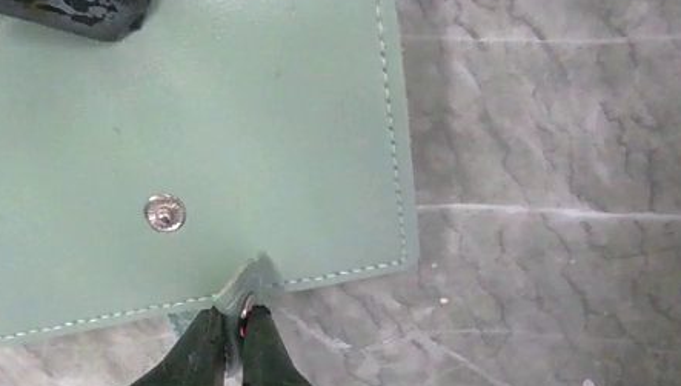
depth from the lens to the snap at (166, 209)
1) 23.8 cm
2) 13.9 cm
2) 13.9 cm
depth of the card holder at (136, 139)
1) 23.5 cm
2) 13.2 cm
2) 13.2 cm
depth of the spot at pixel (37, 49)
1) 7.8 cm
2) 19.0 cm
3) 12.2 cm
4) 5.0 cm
3) 12.2 cm
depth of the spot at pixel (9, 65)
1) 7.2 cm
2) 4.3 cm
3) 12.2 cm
3) 12.2 cm
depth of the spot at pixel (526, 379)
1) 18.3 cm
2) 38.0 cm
1) 18.3 cm
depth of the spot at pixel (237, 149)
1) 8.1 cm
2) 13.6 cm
2) 13.6 cm
